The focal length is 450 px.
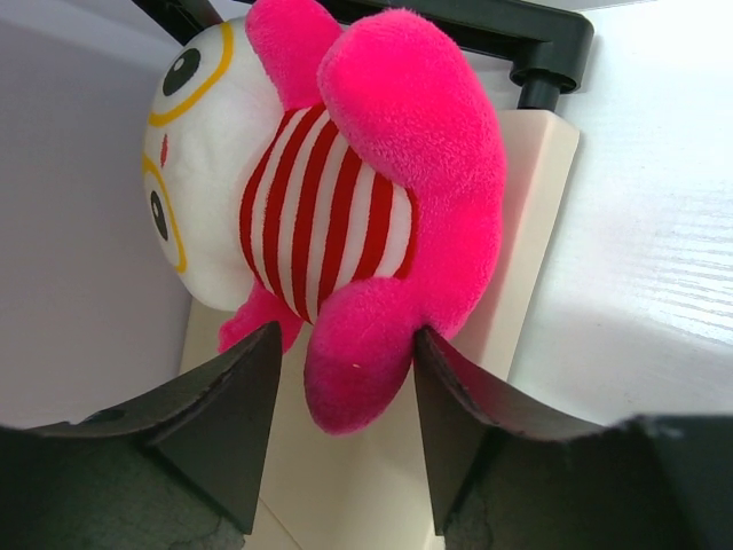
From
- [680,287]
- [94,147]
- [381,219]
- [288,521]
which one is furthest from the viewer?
[94,147]

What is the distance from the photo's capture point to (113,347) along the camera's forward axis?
1.032ft

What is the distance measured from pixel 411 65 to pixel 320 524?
8.28 inches

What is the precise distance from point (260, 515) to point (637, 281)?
0.765ft

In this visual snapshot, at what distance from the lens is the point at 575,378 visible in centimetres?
16.8

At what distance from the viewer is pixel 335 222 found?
134 millimetres

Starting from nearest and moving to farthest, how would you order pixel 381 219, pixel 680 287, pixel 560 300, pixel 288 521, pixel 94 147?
1. pixel 381 219
2. pixel 680 287
3. pixel 560 300
4. pixel 288 521
5. pixel 94 147

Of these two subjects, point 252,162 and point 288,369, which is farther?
point 288,369

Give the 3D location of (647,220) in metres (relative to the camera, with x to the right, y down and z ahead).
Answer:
(0.098, -0.021, 0.154)

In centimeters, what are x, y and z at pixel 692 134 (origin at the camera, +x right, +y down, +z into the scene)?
(10.8, -4.8, 14.7)

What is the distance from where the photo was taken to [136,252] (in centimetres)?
30.7

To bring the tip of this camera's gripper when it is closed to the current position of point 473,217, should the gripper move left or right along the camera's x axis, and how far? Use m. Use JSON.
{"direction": "right", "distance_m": 0.035}

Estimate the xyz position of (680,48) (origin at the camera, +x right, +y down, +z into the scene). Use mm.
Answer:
(107, -78, 151)

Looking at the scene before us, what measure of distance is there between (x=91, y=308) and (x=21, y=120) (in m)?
0.119

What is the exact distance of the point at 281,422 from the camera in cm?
25.1

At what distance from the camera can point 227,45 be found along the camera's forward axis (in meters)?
0.165

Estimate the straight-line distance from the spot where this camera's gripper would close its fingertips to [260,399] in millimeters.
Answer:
40

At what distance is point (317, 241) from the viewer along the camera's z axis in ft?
0.456

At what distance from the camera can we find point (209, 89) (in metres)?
0.164

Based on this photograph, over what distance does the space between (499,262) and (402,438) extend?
3.28 inches

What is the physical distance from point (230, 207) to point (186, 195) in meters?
0.020

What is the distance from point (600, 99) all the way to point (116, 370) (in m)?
0.335

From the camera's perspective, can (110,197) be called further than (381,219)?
Yes

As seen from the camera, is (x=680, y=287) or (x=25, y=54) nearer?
(x=680, y=287)

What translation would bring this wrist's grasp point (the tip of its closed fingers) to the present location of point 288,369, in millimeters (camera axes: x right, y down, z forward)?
(-37, 32, 99)

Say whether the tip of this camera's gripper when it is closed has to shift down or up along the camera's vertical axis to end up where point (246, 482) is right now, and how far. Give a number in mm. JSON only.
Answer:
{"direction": "down", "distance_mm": 32}

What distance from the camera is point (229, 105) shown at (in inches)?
6.29
